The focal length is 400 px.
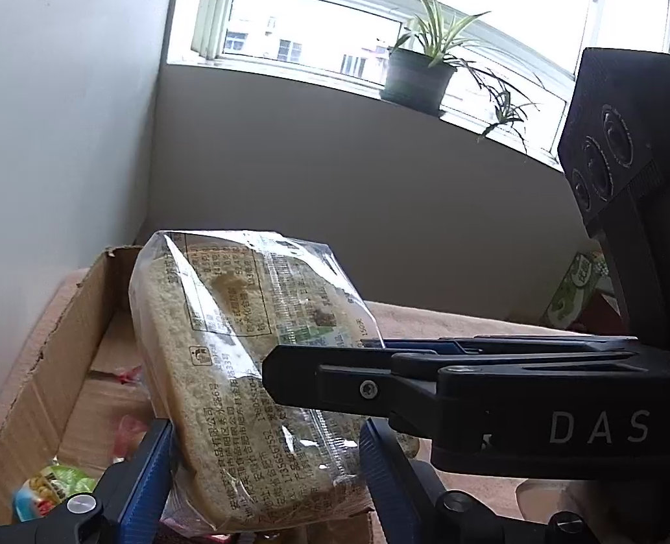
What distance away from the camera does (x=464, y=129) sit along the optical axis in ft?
2.54

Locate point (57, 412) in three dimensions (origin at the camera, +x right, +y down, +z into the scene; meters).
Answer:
(-0.160, 0.079, 0.181)

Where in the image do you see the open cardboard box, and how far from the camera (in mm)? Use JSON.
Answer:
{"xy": [37, 410], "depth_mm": 155}

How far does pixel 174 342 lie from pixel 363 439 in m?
0.06

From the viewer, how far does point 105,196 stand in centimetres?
44.5

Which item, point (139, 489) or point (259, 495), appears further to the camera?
point (259, 495)

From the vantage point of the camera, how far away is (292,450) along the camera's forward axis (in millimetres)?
106

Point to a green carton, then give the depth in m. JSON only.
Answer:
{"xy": [575, 294], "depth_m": 0.987}

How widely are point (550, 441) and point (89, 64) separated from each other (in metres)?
0.44

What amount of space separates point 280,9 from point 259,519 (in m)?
1.51

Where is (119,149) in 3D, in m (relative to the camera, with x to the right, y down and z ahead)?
(-0.286, -0.178, 0.474)

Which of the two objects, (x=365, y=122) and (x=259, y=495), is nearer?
(x=259, y=495)

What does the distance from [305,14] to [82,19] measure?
1.21m

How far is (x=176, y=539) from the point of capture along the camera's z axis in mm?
143

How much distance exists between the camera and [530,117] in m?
1.57

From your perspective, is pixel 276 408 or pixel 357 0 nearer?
pixel 276 408

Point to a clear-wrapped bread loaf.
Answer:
(251,384)

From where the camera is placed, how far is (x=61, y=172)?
0.971ft

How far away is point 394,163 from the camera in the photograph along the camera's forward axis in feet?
2.57

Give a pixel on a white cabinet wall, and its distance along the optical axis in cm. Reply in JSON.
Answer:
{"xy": [17, 151], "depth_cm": 20.7}

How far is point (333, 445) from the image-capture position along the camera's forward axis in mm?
111

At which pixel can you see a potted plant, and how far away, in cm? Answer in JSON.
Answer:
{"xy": [419, 73], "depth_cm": 70.9}
